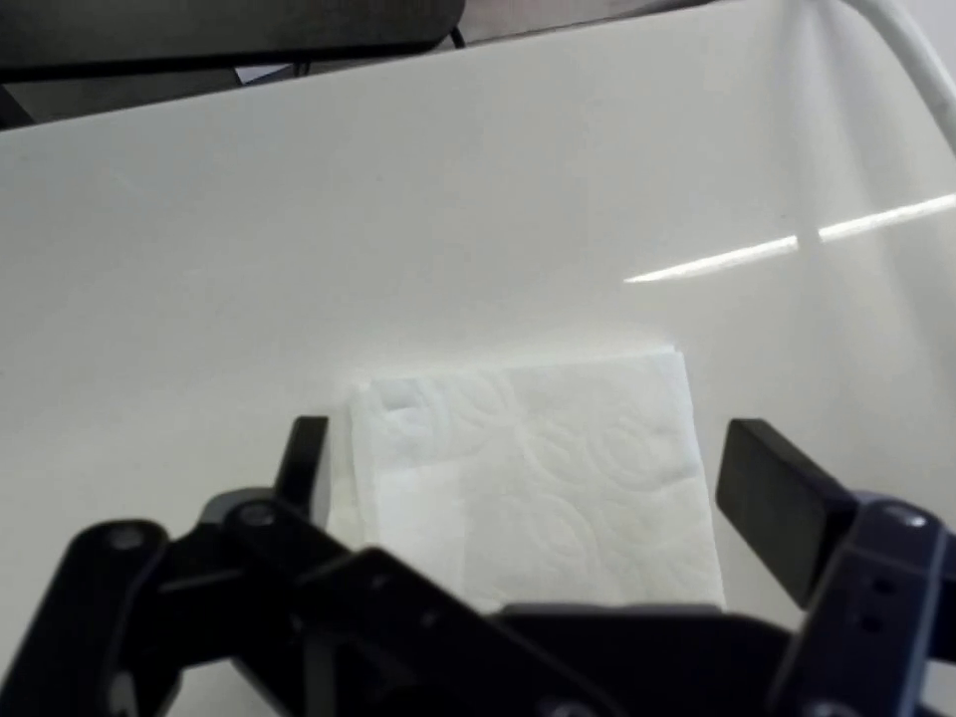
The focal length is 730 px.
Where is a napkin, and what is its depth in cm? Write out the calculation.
Position in the image: (570, 467)
Edges: (358, 509), (704, 475)
Apparent size = √((704 - 358)² + (509 - 475)²) = 348 px
Physical size ≈ 12.7 cm
Depth = focal length × physical size / apparent size = 730 × 12.7 / 348 = 26.6 cm
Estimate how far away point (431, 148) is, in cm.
24.1
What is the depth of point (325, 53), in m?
0.266
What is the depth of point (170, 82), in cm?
26.4
